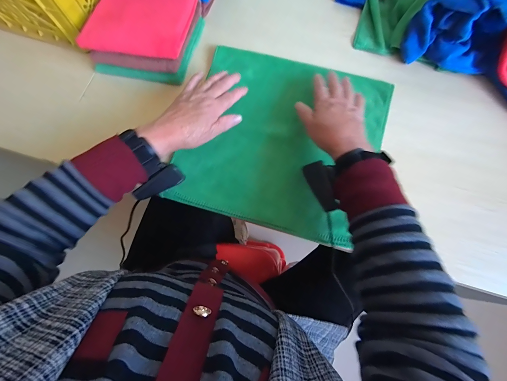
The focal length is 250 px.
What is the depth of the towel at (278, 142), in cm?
41.8
